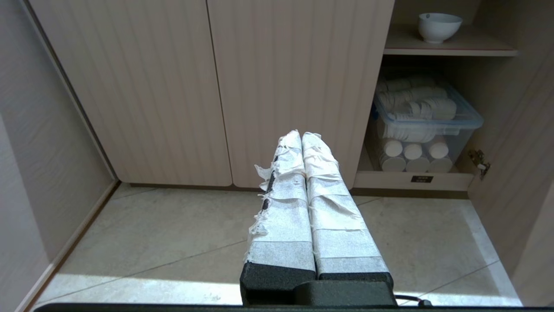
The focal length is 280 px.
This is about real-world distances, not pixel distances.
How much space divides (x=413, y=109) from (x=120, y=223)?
106.5cm

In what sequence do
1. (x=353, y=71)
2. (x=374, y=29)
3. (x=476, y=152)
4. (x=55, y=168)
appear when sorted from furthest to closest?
1. (x=476, y=152)
2. (x=55, y=168)
3. (x=353, y=71)
4. (x=374, y=29)

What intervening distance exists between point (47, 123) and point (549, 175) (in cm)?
131.5

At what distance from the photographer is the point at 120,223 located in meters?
0.955

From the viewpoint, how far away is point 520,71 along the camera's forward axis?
76.3 cm

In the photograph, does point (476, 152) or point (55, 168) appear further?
point (476, 152)

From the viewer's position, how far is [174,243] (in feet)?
2.941

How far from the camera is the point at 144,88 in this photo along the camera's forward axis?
2.573 ft

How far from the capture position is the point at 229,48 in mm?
702

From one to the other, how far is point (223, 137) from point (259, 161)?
140mm

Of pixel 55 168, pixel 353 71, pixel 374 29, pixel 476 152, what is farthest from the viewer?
pixel 476 152

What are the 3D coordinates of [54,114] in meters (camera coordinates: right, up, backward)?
(-0.633, 0.132, -0.798)

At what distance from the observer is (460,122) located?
2.818 ft

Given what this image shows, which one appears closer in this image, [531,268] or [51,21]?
[51,21]

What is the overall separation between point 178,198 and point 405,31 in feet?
3.212

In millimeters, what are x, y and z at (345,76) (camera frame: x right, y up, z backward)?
(180, 219, -732)

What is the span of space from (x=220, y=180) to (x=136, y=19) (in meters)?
0.548

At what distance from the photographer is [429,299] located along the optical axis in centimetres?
74.5

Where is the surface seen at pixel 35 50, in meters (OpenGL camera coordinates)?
(-0.629, 0.285, -0.730)

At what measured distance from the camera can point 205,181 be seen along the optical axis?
1010 millimetres

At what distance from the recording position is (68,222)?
86.7 cm

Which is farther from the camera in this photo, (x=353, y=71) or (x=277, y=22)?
(x=353, y=71)

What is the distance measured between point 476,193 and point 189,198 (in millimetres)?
1001
